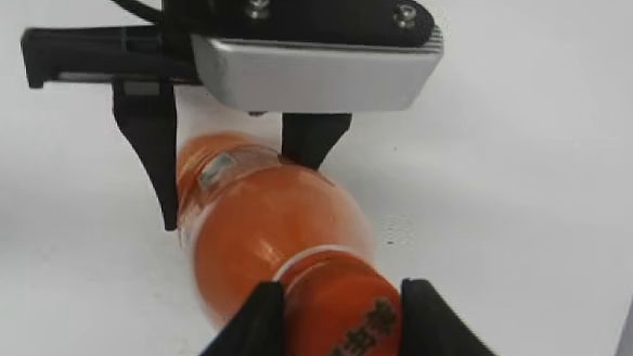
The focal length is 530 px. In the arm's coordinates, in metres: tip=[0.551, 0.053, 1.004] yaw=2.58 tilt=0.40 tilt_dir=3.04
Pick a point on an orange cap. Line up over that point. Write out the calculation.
Orange cap: pixel (348, 335)
Where the gripper would land: (343, 323)
Error right in the picture ≈ -0.003 m
Error up in the picture ≈ 0.001 m
Picture right, in the arm's axes = (cos(yaw), sin(yaw)) = (cos(2.58), sin(2.58)) = (-0.846, 0.533)
Picture up, in the arm's axes = (-sin(yaw), cos(yaw)) = (-0.533, -0.846)
Move = error right × picture right + error up × picture up = -0.003 × (-0.846, 0.533) + 0.001 × (-0.533, -0.846) = (0.002, -0.002) m
Goal = tip + move = (0.551, 0.053) + (0.002, -0.002) = (0.553, 0.051) m
Length of the move = √(0.002² + (-0.002)²) = 0.003 m
Already lined up (within 0.02 m)? 0.003 < 0.02, so yes
